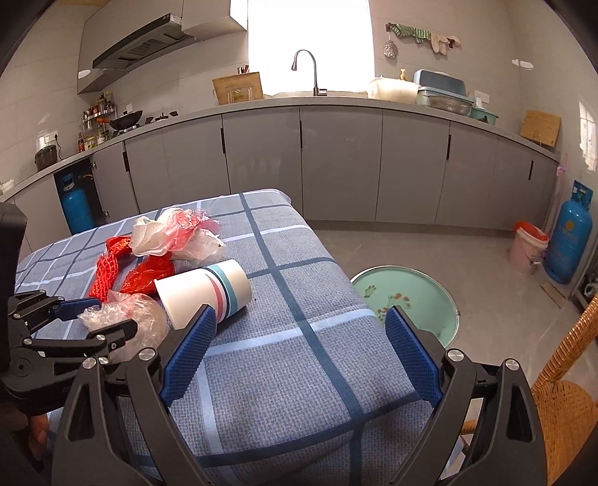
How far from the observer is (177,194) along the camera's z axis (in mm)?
1340

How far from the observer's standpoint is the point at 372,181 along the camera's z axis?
3.883 feet

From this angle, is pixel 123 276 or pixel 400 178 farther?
pixel 400 178

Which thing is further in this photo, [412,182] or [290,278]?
[412,182]

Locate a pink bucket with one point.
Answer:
(527, 247)

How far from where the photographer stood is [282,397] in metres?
0.148

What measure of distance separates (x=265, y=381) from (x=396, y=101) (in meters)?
1.274

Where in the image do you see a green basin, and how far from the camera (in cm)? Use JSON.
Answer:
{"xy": [407, 295], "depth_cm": 45.6}

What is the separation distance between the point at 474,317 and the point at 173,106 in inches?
97.92

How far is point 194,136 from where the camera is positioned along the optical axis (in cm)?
112.9

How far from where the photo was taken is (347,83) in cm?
134.4

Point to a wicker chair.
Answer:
(561,393)

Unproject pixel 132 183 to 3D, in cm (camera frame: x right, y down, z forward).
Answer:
(-121.5, -45.0, 131.6)

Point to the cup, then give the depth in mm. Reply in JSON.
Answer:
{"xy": [206, 288], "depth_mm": 193}

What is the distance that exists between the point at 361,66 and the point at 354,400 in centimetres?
184.9

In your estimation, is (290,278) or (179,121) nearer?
(290,278)

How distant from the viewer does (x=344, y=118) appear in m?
1.020

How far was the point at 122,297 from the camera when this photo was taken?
0.548 feet

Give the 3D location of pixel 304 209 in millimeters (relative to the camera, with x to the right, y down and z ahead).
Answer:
(25, -209, 1319)

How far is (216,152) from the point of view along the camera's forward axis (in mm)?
1177

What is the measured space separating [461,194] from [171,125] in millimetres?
1803

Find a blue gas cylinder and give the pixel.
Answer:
(568, 243)

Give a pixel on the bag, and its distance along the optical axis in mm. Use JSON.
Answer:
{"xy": [142, 318], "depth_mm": 157}
